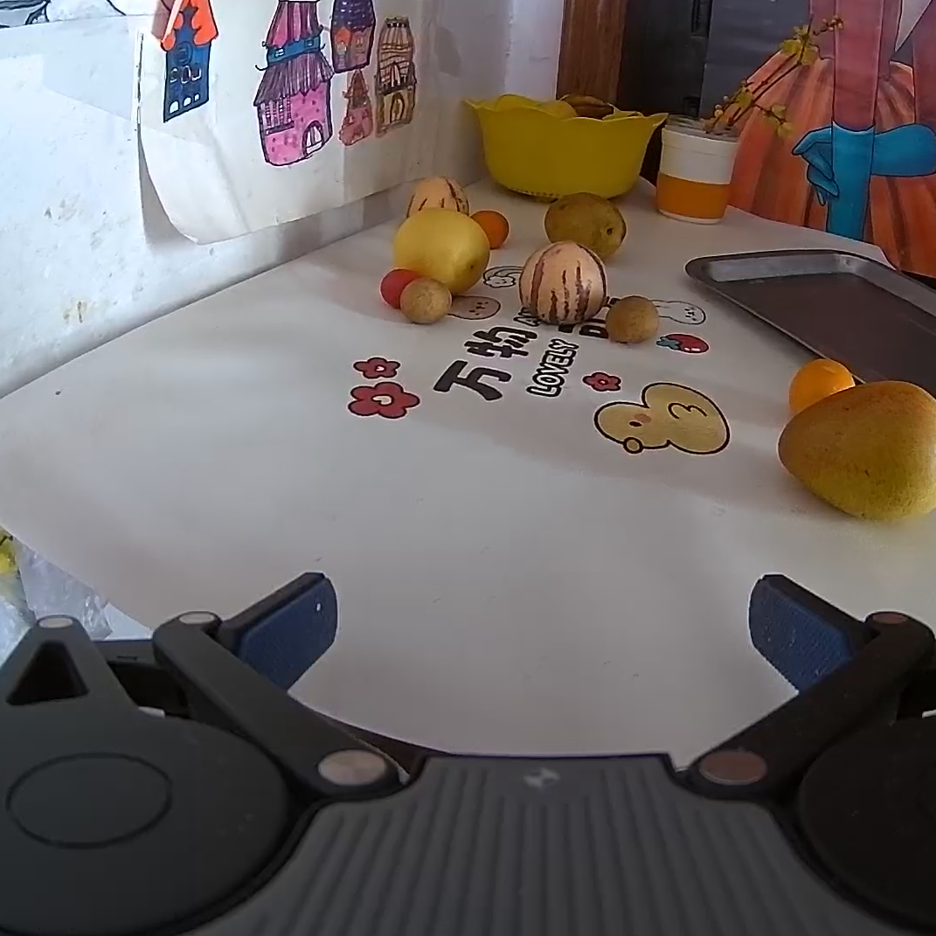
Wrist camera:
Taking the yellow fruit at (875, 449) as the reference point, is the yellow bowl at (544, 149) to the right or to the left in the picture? Left
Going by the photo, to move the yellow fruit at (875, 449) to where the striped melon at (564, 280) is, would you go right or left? Left
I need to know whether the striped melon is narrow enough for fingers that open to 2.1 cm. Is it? No
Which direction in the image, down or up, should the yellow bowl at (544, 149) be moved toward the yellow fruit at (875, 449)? Down
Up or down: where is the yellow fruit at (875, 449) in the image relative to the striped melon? Down
